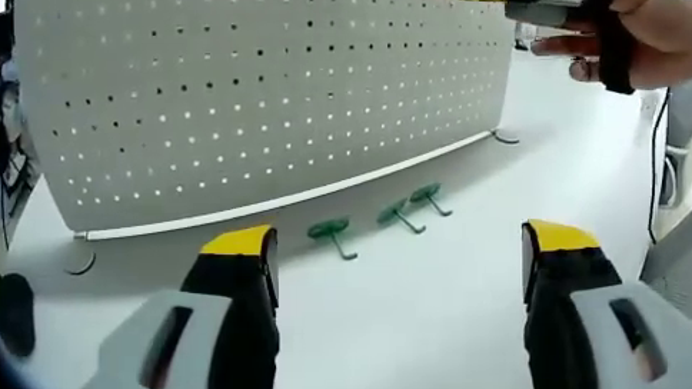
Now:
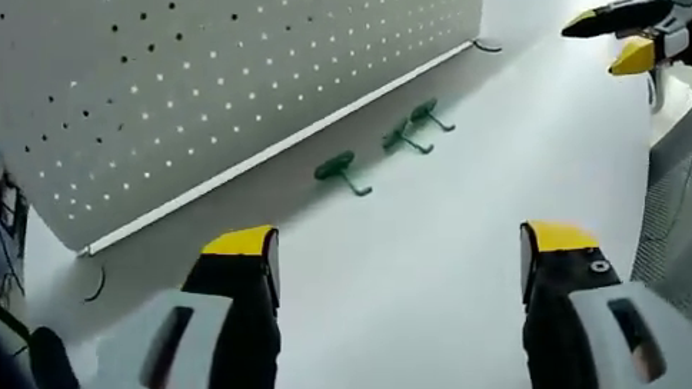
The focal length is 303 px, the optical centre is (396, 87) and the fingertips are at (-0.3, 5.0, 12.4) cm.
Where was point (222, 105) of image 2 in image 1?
[237, 152]
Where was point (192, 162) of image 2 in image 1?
[200, 194]
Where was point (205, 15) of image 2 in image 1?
[233, 70]
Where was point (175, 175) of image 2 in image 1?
[182, 200]
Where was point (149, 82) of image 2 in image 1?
[176, 116]
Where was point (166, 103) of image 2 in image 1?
[188, 138]
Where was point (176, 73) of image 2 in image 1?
[200, 115]
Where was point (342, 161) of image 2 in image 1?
[337, 226]
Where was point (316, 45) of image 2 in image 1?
[333, 117]
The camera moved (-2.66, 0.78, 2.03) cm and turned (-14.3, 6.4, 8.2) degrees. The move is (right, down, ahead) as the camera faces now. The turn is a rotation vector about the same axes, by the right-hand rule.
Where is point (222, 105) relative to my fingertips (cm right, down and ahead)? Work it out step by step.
In image 1: (237, 152)
Lens distortion: too large to triangulate
Estimated depth ≈ 24.3 cm
Right of the camera ≈ -15.9 cm
Down from the camera ≈ 1.6 cm
Offset = (right, down, depth) − fingertips = (-15.9, 1.6, 24.3) − (-0.3, 5.0, 12.4) = (-15.6, -3.4, 11.9) cm
Between the fingers? no
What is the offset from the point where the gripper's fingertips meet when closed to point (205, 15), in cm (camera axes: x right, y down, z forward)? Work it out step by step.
In image 1: (233, 70)
Lens distortion: too large to triangulate
Estimated depth ≈ 20.5 cm
Right of the camera ≈ -15.6 cm
Down from the camera ≈ -5.9 cm
Offset = (right, down, depth) − fingertips = (-15.6, -5.9, 20.5) − (-0.3, 5.0, 12.4) = (-15.3, -10.9, 8.1) cm
Between the fingers? no
